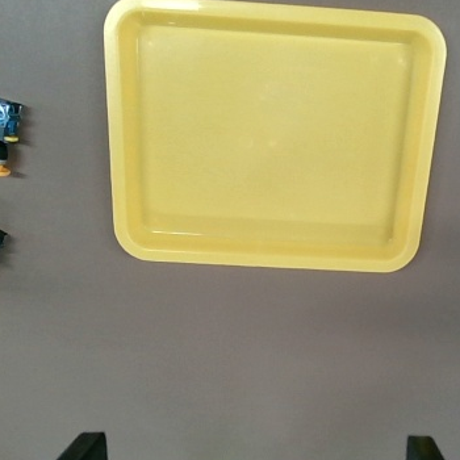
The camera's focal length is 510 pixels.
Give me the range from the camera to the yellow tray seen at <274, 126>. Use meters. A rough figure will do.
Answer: 0.54 meters.
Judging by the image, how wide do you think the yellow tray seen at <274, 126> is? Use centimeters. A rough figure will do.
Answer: 33 centimeters.
